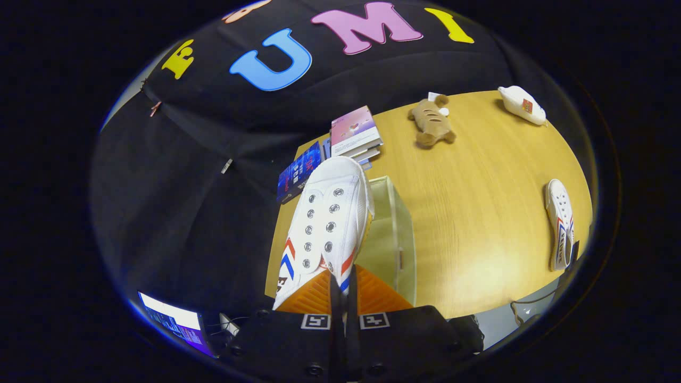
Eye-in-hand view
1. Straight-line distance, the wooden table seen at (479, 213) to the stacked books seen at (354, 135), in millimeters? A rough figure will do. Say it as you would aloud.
Four hundred twenty-five millimetres.
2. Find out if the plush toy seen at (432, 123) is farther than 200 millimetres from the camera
Yes.
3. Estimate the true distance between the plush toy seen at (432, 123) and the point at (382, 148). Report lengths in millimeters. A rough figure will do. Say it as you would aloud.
One hundred ninety-nine millimetres.
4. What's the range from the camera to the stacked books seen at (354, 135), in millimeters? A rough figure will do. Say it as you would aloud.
Five hundred six millimetres.
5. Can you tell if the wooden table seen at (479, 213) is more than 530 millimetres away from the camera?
No.
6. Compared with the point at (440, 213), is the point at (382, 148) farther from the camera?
Yes.
